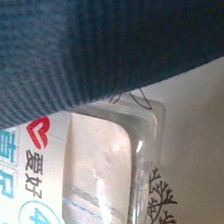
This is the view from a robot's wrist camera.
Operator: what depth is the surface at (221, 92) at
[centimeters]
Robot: 8 centimeters.
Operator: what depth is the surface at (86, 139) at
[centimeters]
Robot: 10 centimeters.
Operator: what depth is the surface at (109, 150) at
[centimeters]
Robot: 9 centimeters.
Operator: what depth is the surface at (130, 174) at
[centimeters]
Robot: 9 centimeters.
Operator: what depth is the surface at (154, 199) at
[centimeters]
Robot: 9 centimeters.
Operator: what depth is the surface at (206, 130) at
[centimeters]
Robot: 8 centimeters.
